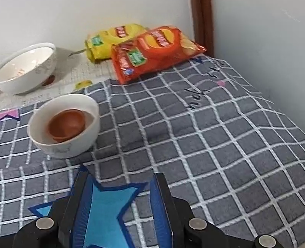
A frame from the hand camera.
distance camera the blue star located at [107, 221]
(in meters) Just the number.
0.283

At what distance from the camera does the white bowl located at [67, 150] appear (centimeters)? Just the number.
32.5

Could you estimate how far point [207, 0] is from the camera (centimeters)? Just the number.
63.0

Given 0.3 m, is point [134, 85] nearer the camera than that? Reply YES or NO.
NO

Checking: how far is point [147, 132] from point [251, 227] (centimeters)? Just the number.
21.2

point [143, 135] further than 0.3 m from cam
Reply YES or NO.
YES

